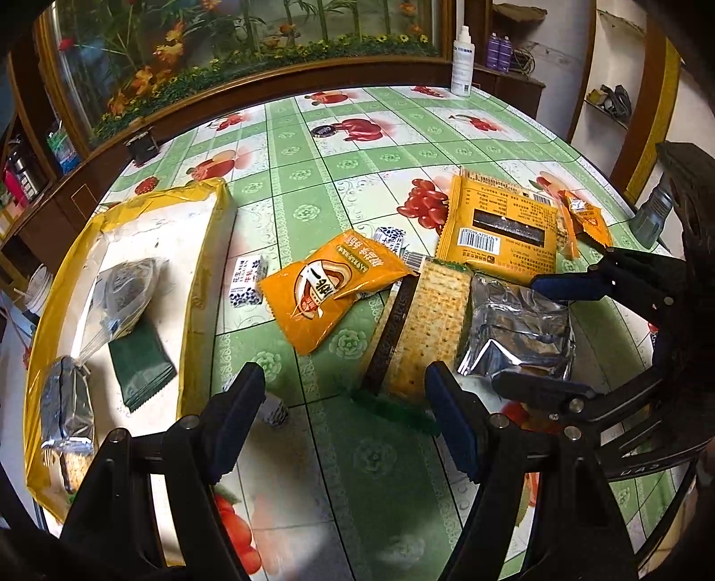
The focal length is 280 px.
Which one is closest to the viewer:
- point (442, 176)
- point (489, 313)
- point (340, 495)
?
point (340, 495)

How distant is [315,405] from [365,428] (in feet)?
0.099

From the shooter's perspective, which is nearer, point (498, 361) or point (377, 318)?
point (498, 361)

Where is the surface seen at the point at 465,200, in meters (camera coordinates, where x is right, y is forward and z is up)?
(0.089, 0.182, 0.068)

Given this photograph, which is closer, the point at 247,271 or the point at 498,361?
the point at 498,361

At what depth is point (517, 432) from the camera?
0.063m

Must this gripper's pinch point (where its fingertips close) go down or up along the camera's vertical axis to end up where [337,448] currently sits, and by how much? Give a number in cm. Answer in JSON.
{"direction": "down", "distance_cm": 4.6}

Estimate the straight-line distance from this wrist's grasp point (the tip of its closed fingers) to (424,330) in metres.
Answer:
0.047

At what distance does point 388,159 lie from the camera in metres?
0.276

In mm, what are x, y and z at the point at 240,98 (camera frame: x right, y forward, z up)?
(-426, 868, 801)

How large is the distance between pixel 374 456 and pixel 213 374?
10.8cm

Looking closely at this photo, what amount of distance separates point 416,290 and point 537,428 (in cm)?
11.5

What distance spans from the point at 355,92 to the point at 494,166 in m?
0.345

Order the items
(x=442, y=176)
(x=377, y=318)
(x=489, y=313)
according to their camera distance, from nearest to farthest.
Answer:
(x=489, y=313), (x=377, y=318), (x=442, y=176)

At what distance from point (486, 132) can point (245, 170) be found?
1.139ft

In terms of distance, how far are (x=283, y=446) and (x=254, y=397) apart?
2.07 inches

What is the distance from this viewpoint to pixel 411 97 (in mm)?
415

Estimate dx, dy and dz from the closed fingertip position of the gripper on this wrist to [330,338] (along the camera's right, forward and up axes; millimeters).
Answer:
(-8, 34, 8)

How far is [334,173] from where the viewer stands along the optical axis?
0.867 ft

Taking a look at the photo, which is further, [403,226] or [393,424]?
[403,226]

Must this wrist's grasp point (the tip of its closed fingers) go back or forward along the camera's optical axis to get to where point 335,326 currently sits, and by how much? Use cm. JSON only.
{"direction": "forward", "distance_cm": 3.8}

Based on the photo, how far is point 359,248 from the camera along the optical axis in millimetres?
172

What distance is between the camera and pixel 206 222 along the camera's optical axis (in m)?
0.231

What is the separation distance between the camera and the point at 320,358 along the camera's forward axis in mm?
158

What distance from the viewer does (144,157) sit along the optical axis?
37.9 centimetres

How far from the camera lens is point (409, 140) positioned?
1.004ft

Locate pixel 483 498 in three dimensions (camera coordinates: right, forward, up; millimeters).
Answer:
(32, 44, -47)
